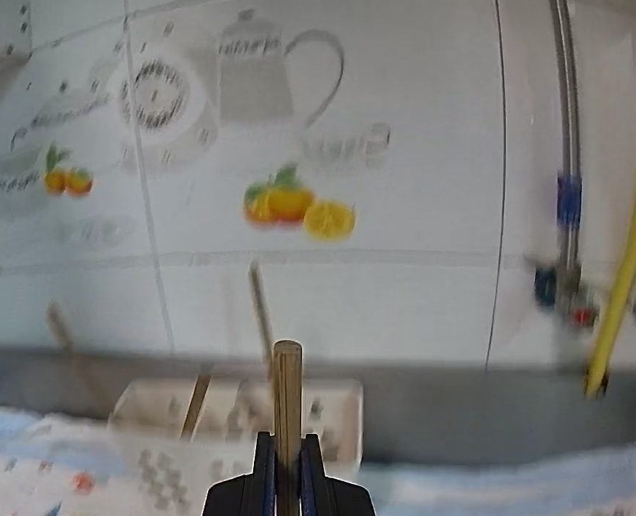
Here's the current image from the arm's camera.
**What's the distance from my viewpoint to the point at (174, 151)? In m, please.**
0.397 m

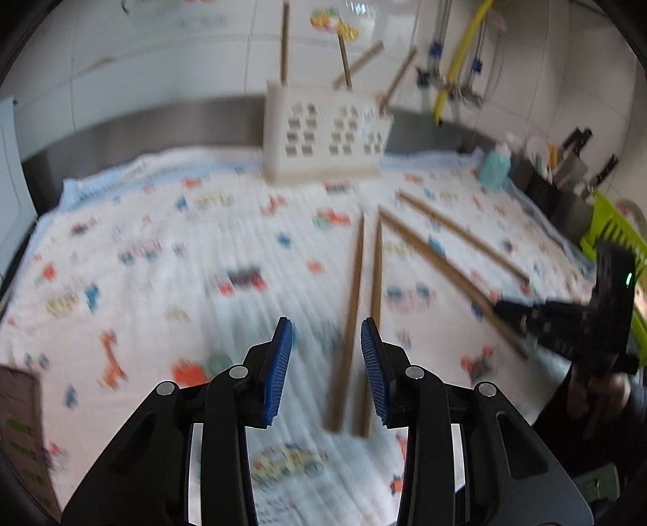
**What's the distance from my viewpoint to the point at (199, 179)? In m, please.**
0.315 m

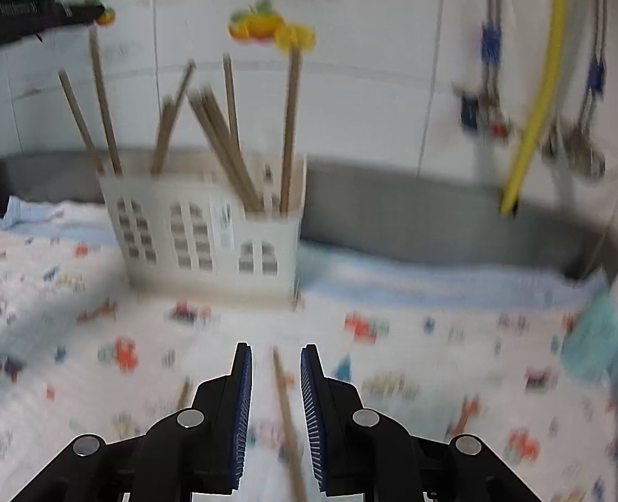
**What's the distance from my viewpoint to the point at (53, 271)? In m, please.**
0.356 m

